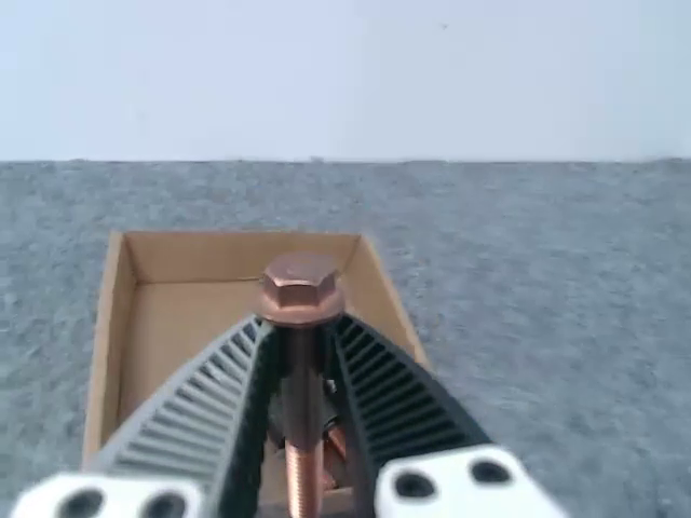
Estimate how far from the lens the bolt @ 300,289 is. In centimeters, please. 10.7cm, roughly.
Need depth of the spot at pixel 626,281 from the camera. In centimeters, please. It's roughly 39.7cm from the lens.
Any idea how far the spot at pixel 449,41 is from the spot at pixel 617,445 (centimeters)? Around 31.5cm, point to point.
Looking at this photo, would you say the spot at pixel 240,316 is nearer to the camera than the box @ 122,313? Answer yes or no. No.
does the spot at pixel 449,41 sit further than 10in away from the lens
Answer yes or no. Yes.
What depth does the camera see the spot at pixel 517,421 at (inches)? Looks like 10.6in.
